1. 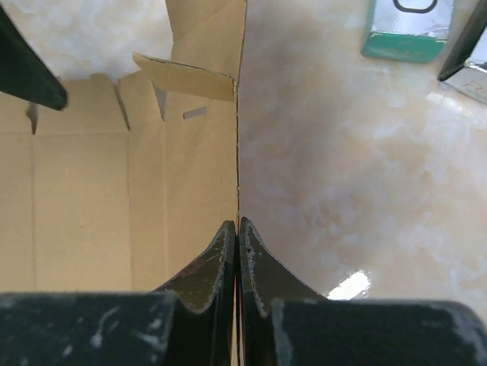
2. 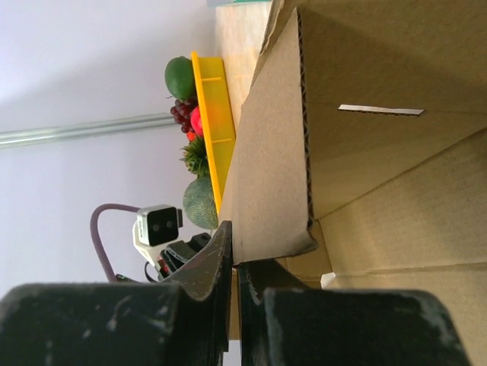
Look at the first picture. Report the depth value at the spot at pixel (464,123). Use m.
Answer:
Approximately 0.240m.
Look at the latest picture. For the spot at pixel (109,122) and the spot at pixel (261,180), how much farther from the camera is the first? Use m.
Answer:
Approximately 0.774m.
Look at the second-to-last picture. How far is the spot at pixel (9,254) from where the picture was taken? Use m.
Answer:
Approximately 0.295m.
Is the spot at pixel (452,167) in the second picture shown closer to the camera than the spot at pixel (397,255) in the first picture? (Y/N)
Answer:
Y.
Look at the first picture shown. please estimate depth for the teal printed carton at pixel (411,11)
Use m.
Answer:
Approximately 0.208m.
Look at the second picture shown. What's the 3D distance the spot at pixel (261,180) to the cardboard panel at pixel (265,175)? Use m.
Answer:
Approximately 0.004m.
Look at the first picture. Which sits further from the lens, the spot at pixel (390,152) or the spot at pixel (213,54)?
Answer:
The spot at pixel (390,152).
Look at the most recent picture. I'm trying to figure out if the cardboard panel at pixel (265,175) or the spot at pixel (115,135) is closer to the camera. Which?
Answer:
The cardboard panel at pixel (265,175).
